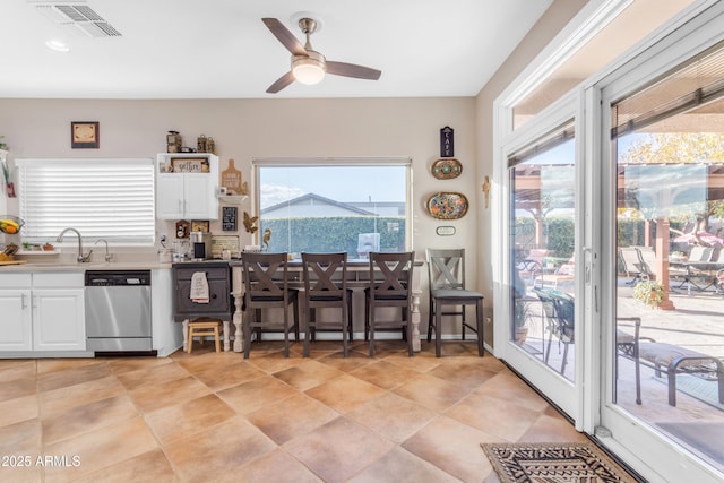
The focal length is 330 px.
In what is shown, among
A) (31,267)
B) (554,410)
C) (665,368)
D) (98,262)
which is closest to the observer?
(665,368)

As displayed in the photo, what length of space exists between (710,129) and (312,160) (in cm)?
326

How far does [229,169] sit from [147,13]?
171 cm

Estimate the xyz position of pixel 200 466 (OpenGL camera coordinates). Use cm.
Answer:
(-83, -116, -169)

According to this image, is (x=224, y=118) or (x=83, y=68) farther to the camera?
(x=224, y=118)

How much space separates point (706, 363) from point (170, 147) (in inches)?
181

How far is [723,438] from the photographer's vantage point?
1.32 metres

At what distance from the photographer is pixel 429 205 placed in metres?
3.79

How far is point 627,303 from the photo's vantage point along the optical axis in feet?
5.88

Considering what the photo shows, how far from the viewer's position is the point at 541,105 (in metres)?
2.56

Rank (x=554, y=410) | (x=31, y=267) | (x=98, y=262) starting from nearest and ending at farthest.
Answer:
(x=554, y=410) < (x=31, y=267) < (x=98, y=262)

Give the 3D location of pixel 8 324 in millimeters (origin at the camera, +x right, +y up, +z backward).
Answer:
(-3407, -796, -3154)

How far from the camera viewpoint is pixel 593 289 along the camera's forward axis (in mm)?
1902

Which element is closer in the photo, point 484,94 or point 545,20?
point 545,20

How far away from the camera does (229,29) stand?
254cm

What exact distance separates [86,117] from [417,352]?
180 inches

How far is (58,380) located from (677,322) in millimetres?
4275

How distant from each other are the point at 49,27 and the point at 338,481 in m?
3.69

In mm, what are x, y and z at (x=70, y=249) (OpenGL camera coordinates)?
(-3381, -92, -3799)

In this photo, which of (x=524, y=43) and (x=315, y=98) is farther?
(x=315, y=98)

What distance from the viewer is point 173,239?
12.6 ft

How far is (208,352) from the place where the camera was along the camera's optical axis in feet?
11.2

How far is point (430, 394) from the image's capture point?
2457 mm
